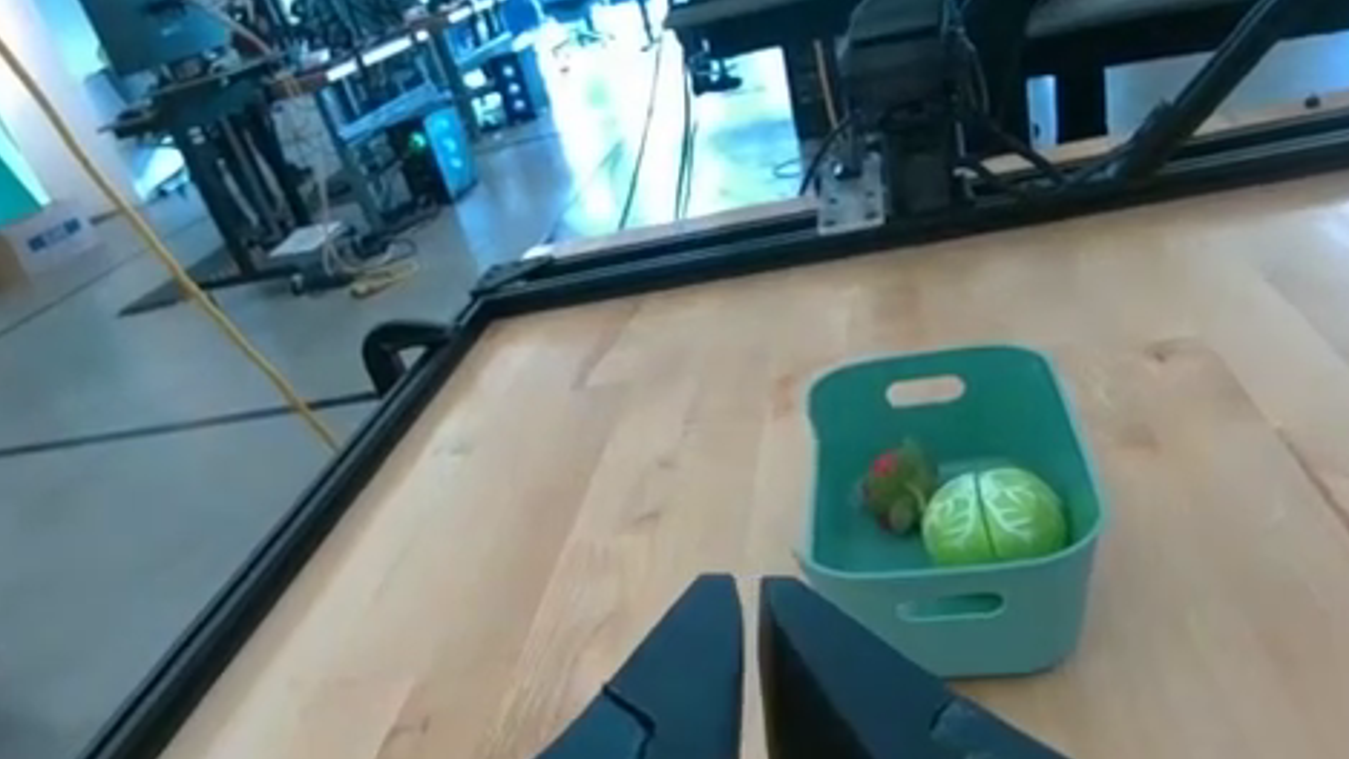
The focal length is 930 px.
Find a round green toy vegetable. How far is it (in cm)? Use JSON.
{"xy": [996, 510], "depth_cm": 34.2}
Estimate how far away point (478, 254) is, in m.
3.631
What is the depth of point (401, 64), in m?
4.648
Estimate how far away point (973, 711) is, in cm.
7.2
